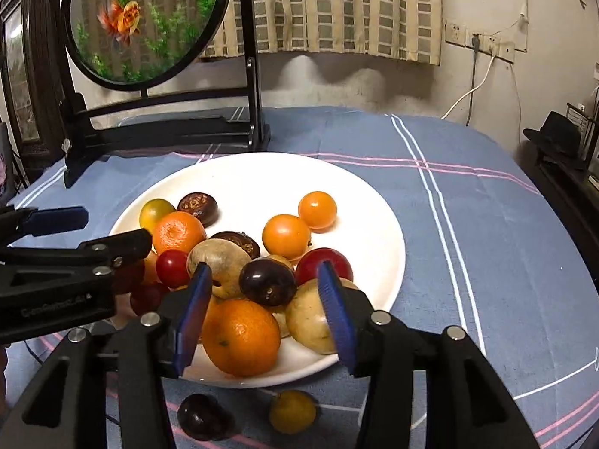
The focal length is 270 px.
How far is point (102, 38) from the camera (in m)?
0.291
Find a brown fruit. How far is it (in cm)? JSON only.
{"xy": [221, 262], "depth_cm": 15.0}
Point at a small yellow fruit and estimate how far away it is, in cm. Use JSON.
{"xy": [292, 410], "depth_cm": 10.9}
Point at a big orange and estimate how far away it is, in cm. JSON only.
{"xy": [240, 337], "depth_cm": 11.8}
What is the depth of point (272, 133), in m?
0.416
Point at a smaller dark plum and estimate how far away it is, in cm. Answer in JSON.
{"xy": [268, 282], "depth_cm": 13.6}
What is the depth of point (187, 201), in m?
0.255
